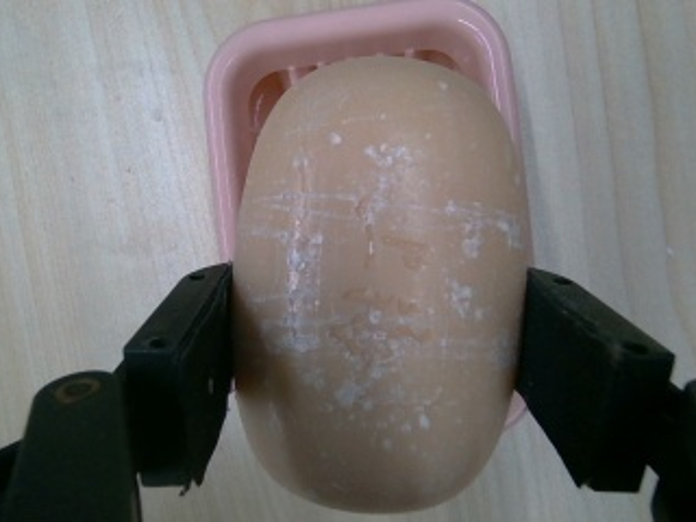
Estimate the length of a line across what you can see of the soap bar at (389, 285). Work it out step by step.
True size ≈ 5.1 cm
Edge pixels: (232, 266), (521, 302)
Size in the image = √((521 - 232)² + (302 - 266)²) = 291 px
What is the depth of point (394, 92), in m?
0.079
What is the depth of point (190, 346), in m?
0.069
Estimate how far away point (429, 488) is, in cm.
7.7
